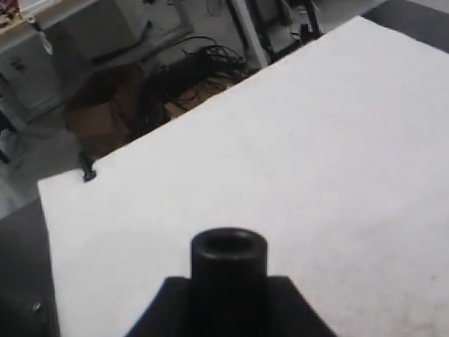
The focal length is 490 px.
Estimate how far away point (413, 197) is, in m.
0.508
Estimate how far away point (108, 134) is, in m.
2.038
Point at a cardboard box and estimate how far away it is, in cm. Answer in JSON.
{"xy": [100, 113], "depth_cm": 198.4}
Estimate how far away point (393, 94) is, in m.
0.647
